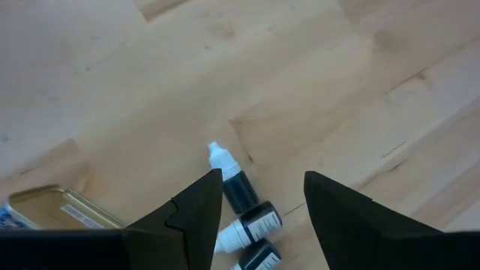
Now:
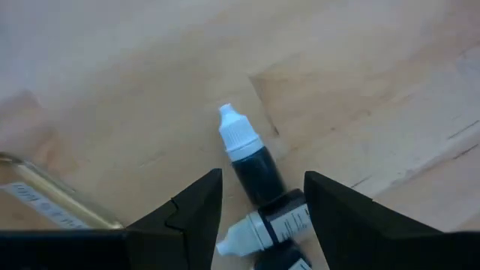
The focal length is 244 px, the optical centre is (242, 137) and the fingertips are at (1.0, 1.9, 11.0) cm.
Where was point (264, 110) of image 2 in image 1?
[241, 144]
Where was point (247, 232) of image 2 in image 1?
[231, 234]
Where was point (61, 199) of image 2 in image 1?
[95, 217]
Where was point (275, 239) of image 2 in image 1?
[252, 239]
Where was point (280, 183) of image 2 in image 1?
[254, 197]
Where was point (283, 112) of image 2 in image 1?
[255, 144]
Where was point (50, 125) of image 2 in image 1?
[87, 161]
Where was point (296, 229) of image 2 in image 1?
[267, 231]
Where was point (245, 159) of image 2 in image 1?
[228, 180]
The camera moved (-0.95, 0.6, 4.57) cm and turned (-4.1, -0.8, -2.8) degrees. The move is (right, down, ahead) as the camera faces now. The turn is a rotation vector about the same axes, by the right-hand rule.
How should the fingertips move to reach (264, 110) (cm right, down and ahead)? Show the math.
Same point in image 1: (241, 144)
Lens distortion: small
With the camera's turn undone = (241, 144) rotated by (4.1, 0.8, 2.8) degrees = (244, 127)
Parallax in x = 244 - 264 = -20 px
Pixels from centre = 244 - 242 = 2 px
Depth = (focal length * move right - pixels from centre * move ahead) / parallax = (244 * (-0.95) - 2 * 4.57) / (-20) = (-231.8 - 9.14) / (-20) = -240.94 / (-20) = 12.0 cm
Right of the camera = (x - centre x) * depth / focal length = (264 - 242) * 12.0 / 244 = 1.1 cm
Down from the camera = (y - centre y) * depth / focal length = (110 - 137) * 12.0 / 244 = -1.3 cm
Offset = (right, down, depth) - fingertips = (1.1, -1.3, 12.0) - (1.0, 1.9, 11.0) = (0.1, -3.2, 1.0) cm
Between the fingers? no
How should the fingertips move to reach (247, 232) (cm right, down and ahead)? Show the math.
Same point in image 1: (231, 234)
Lens distortion: small
With the camera's turn undone = (231, 234) rotated by (4.1, 0.8, 2.8) degrees = (230, 214)
Parallax in y = 214 - 232 = -18 px
Pixels from centre = 214 - 137 = 77 px
Depth = (focal length * move down - pixels from centre * move ahead) / parallax = (244 * 0.6 - 77 * 4.57) / (-18) = (146.4 - 351.89) / (-18) = -205.49 / (-18) = 11.4 cm
Right of the camera = (x - centre x) * depth / focal length = (247 - 242) * 11.4 / 244 = 0.2 cm
Down from the camera = (y - centre y) * depth / focal length = (232 - 137) * 11.4 / 244 = 4.4 cm
Offset = (right, down, depth) - fingertips = (0.2, 4.4, 11.4) - (1.0, 1.9, 11.0) = (-0.8, 2.5, 0.4) cm
Between the fingers? no
